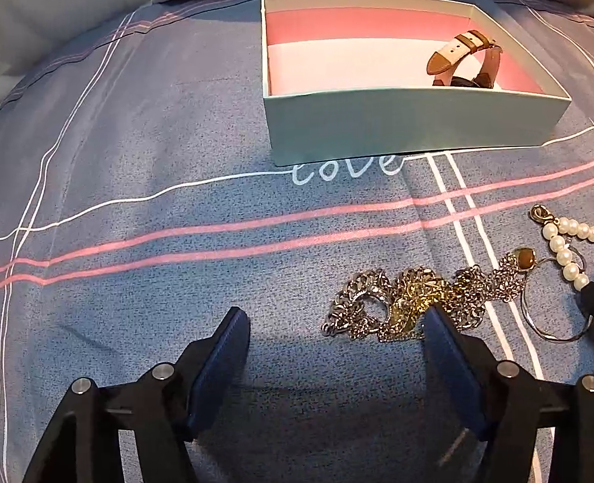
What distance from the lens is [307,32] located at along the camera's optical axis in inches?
9.10

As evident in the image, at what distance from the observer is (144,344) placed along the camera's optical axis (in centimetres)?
12.9

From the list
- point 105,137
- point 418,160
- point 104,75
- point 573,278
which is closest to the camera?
point 573,278

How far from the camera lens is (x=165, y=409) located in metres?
0.065

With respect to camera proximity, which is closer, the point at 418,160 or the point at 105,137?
the point at 418,160

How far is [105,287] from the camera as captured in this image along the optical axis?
5.70 inches

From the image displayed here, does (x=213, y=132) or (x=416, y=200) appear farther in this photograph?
(x=213, y=132)

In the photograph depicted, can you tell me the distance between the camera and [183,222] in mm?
159

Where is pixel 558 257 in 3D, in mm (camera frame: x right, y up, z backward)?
(145, -11, -128)

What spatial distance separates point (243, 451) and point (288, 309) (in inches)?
2.59

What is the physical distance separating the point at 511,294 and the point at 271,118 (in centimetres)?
14.9

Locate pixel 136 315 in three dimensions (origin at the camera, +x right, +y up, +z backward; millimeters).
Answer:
(-80, -37, -137)

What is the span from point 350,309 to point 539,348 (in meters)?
0.097

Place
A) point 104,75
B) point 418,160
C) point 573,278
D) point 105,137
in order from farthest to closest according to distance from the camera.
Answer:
1. point 104,75
2. point 105,137
3. point 418,160
4. point 573,278

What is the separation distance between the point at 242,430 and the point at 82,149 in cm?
24.0

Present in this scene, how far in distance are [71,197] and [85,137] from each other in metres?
0.068

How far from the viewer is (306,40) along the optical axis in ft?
0.782

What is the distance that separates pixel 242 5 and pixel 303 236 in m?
0.323

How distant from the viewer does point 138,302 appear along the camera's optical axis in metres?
0.140

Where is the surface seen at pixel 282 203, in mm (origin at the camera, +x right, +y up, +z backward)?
(-8, 19, -160)

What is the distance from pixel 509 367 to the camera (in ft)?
0.223

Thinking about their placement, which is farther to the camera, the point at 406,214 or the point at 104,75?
the point at 104,75

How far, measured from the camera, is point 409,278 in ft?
0.453
